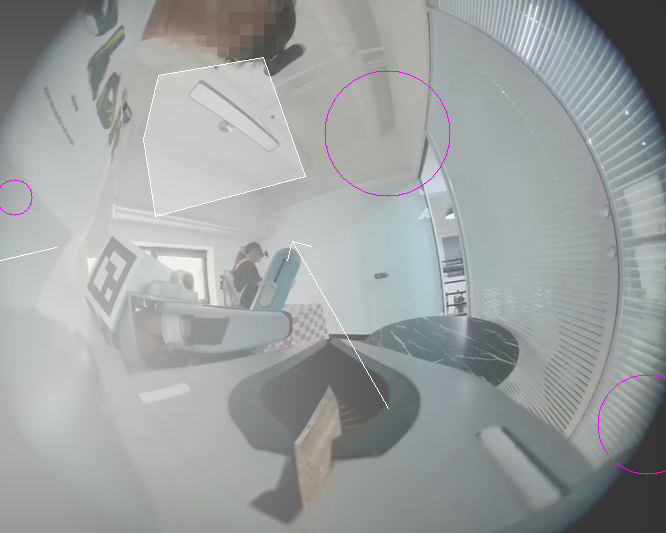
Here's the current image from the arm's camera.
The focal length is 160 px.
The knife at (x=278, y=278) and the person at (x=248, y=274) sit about 1.54m from each other.
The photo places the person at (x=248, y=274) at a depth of 1.46m.
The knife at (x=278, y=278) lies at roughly 0.14m from the camera.
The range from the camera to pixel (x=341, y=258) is 2.41m.
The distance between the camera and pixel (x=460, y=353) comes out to 0.53m.
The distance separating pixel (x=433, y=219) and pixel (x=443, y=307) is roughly 1.23m.
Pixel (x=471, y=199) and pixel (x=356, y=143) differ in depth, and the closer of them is pixel (x=471, y=199).
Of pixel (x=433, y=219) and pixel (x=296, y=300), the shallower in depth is pixel (x=433, y=219).
